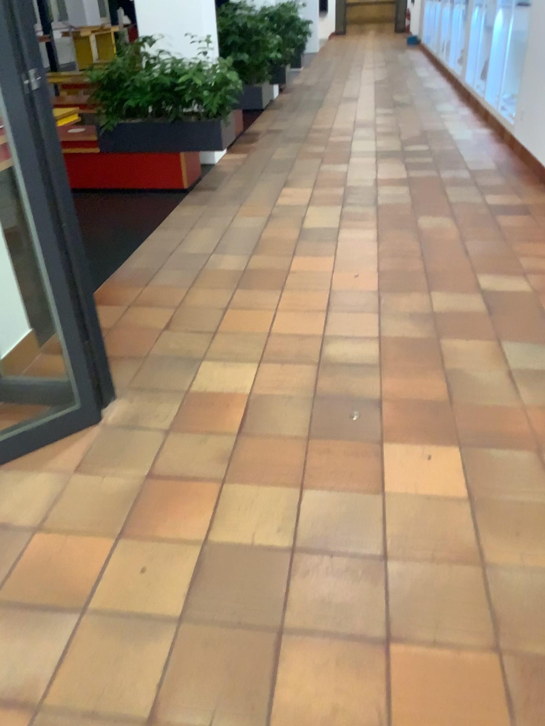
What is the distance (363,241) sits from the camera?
150 inches

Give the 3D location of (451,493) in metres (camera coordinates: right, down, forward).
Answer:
(0.55, 0.43, 1.85)

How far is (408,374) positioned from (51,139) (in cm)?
157

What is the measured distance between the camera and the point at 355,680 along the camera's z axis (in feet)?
4.42

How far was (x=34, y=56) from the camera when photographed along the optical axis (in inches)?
67.0

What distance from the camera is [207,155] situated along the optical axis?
480 cm

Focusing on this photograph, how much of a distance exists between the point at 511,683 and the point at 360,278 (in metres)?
2.29

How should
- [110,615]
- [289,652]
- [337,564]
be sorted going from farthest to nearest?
[337,564] > [110,615] > [289,652]

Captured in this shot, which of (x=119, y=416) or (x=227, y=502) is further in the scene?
(x=119, y=416)

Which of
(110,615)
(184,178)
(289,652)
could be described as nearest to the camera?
(289,652)

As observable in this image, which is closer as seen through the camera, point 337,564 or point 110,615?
point 110,615

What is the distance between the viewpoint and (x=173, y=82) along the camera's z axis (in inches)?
173

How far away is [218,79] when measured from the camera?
455cm

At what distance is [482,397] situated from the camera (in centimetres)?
229

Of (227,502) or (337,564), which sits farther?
(227,502)

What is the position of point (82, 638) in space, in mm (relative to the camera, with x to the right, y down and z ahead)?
(-462, 693, 1467)

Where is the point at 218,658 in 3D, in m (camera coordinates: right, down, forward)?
(-0.12, 0.71, 1.40)

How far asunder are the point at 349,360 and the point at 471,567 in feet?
3.67

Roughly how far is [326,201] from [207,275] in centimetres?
155

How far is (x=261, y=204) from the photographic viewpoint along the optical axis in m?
4.58

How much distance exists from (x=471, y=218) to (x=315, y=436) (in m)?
2.65

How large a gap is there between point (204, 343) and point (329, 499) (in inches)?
44.1

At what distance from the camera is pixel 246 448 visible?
2.08 metres
